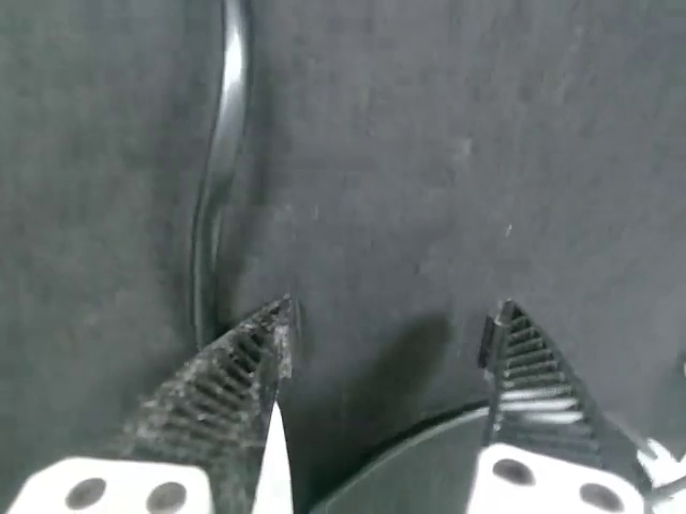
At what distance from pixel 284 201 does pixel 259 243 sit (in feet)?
0.039

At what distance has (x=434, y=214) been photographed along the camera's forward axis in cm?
13.2

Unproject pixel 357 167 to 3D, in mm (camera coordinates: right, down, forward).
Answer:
(5, -21, 122)

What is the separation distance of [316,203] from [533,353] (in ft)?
0.196

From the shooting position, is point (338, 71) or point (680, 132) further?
point (680, 132)

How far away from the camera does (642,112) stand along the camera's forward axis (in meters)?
0.147

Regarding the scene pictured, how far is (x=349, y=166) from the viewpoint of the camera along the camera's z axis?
0.121 metres

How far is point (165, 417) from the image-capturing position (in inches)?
3.33

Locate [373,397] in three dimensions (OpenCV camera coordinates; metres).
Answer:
(0.010, 0.042, 0.138)

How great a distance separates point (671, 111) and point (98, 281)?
0.169 m

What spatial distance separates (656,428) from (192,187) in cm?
18.5

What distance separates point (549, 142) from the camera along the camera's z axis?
138 mm

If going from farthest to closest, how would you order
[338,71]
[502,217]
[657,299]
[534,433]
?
[657,299]
[502,217]
[338,71]
[534,433]

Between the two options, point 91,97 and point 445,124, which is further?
point 445,124

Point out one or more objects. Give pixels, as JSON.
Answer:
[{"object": "cable", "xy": [219, 160]}]

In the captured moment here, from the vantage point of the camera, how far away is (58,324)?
108 millimetres

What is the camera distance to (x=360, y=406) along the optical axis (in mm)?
138

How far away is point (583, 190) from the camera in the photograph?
5.73 inches
